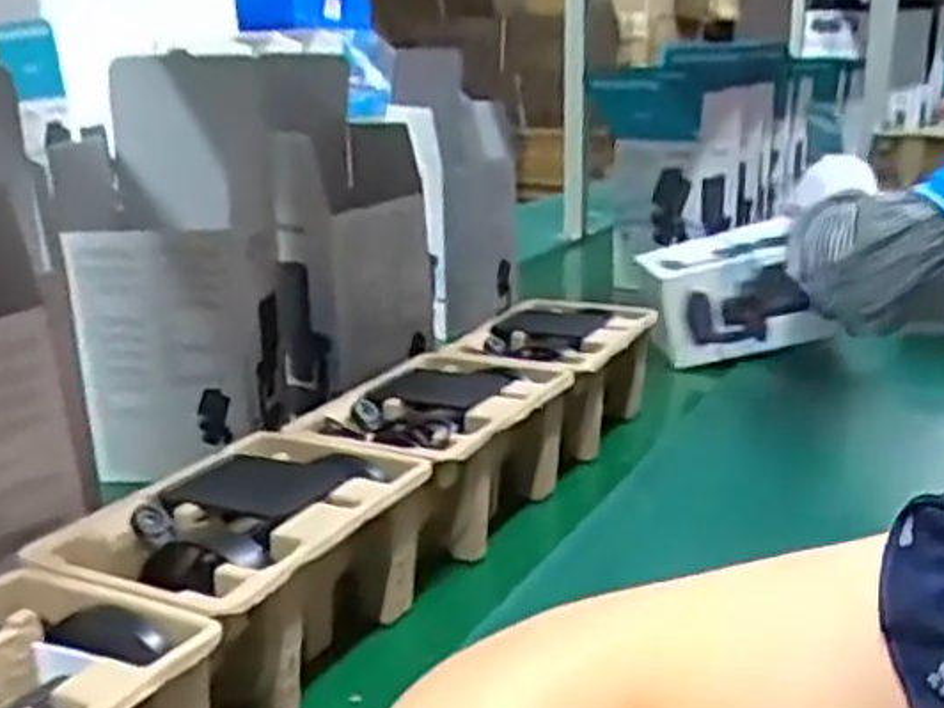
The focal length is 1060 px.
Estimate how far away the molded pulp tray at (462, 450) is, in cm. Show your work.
Edge pixels: (285, 430), (563, 430)
Physical size ≈ 23.0 cm
Size in pixels = 563 − 285 = 278 px
Depth = focal length × physical size ÷ size in pixels = 1060 × 23.0 ÷ 278 = 87.7 cm
